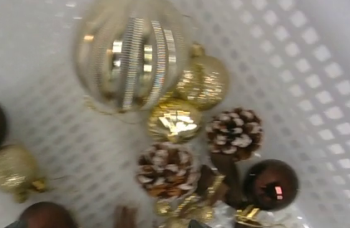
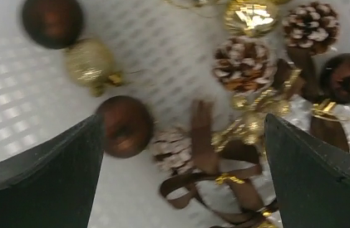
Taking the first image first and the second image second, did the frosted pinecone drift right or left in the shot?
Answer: Right.
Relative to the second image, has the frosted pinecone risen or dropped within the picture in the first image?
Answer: Dropped.
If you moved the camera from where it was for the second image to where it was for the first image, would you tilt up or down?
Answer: Up.
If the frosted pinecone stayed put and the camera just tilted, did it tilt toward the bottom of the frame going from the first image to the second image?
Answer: Yes.
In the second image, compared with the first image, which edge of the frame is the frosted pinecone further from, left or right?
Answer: Left.
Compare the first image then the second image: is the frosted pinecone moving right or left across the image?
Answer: Right.
